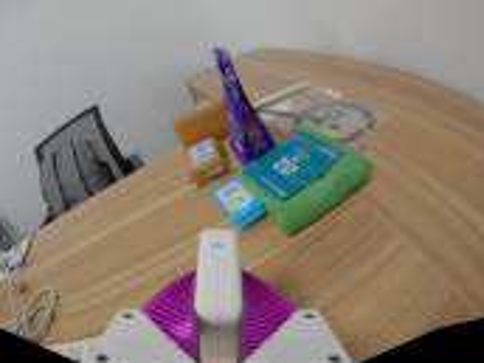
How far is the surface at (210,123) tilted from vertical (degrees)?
7

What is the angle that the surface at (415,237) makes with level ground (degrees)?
0

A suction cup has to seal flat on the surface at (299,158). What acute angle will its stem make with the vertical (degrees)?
2

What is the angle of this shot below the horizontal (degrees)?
37

